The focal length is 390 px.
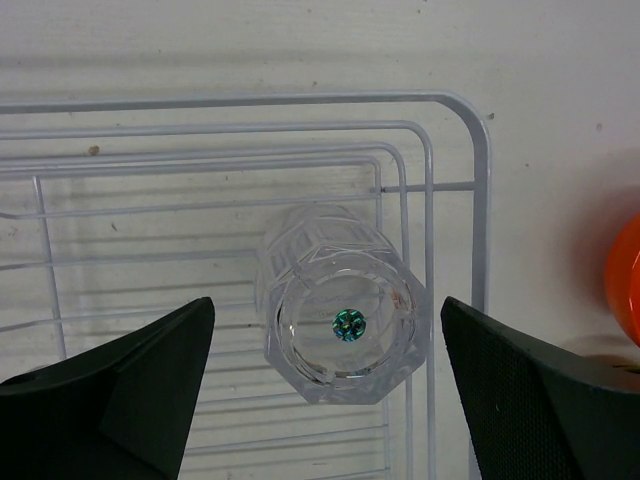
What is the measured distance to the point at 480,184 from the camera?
0.836 feet

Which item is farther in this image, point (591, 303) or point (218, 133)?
point (591, 303)

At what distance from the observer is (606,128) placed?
0.257 metres

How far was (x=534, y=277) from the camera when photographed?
0.880 ft

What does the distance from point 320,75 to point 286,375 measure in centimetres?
17.5

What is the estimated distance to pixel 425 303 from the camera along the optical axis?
0.151 m

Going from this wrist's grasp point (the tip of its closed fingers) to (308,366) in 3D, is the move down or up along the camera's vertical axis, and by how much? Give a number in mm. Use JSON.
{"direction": "down", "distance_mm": 28}

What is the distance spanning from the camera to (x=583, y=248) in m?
0.268

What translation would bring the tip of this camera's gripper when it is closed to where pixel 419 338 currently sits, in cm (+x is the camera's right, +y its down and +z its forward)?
(3.7, 1.8, 0.5)

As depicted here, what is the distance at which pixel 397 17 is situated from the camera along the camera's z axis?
0.769ft

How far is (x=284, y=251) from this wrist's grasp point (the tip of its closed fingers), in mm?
24

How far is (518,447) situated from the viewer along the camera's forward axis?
0.086m

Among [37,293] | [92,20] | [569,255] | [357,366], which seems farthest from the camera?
[569,255]

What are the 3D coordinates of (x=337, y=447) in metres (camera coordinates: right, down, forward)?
(0.007, 0.141, 0.273)

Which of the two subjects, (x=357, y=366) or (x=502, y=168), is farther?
(x=502, y=168)

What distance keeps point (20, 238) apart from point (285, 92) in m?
0.182

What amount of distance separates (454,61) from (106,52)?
0.206 m

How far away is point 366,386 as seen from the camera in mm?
156

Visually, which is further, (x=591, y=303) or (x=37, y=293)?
(x=591, y=303)

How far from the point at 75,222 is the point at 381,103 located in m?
0.199

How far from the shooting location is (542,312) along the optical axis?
273 millimetres

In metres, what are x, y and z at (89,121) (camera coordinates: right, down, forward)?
(-0.139, -0.073, 0.227)

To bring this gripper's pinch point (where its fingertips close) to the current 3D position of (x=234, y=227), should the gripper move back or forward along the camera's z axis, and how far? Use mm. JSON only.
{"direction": "forward", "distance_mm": 95}

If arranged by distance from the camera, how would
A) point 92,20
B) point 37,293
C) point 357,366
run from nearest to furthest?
point 357,366, point 92,20, point 37,293

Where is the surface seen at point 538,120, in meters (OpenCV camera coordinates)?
(0.136, -0.081, 0.252)

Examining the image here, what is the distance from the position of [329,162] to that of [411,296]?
0.400ft
